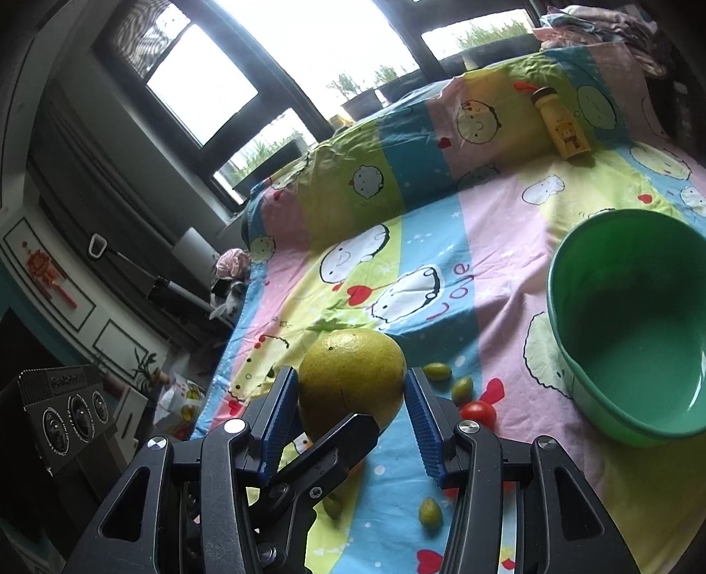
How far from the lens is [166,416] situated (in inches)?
32.58

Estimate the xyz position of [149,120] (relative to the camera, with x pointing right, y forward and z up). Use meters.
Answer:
(-1.071, 0.965, 0.912)

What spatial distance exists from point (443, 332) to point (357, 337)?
176mm

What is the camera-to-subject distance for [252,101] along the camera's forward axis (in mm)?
981

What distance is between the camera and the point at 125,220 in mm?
1091

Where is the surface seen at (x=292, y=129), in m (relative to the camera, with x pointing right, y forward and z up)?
(-0.288, 1.153, 0.758)

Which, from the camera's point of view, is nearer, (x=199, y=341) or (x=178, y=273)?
(x=178, y=273)

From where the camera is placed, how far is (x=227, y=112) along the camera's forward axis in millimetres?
1053

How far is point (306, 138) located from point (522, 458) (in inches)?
54.34

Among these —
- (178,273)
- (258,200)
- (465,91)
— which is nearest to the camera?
(465,91)

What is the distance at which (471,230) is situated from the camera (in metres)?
0.363

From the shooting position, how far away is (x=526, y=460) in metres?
0.058

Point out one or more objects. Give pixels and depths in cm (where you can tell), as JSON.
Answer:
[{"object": "large yellow-green round pomelo", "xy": [349, 377], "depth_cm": 10.8}, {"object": "green round plastic basin", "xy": [631, 328]}]

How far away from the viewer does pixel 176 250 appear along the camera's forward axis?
1.047 metres

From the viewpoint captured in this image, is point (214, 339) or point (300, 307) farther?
point (214, 339)

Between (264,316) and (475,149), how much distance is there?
1.797ft

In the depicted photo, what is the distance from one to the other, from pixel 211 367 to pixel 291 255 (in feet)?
3.975

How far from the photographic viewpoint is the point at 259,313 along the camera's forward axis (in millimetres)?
588
